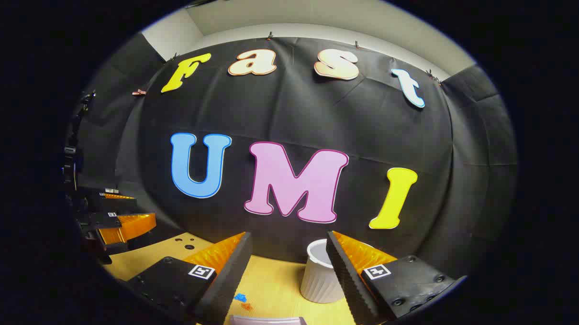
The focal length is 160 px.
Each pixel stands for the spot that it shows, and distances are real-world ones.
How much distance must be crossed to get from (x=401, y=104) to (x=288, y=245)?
85.7 centimetres

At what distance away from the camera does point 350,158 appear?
520 mm

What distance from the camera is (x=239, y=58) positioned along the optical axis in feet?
1.81

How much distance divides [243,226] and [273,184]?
0.853 feet

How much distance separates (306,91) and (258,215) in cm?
58.4

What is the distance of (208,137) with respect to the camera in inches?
21.81

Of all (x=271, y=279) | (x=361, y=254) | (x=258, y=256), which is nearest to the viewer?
(x=361, y=254)

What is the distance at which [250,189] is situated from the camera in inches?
22.39

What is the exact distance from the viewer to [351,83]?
0.50m

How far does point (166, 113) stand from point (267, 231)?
2.521 ft

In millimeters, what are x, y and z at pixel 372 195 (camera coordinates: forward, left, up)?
(518, -320, -141)

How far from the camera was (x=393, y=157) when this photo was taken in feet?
1.64

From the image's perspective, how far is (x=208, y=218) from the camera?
585 millimetres

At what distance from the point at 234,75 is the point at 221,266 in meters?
0.73

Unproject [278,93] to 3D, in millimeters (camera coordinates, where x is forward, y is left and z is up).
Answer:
(532, 40, 301)

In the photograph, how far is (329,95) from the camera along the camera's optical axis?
0.51 m

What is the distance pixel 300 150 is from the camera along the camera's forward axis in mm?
536

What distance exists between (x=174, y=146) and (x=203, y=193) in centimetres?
27.0

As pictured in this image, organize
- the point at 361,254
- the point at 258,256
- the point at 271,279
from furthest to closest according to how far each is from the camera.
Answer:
the point at 258,256
the point at 271,279
the point at 361,254

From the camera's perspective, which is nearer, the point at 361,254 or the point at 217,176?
the point at 361,254

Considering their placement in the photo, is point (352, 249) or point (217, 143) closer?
point (352, 249)

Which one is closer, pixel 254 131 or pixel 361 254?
pixel 361 254

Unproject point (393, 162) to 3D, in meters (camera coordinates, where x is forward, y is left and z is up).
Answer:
(0.502, -0.407, 0.005)
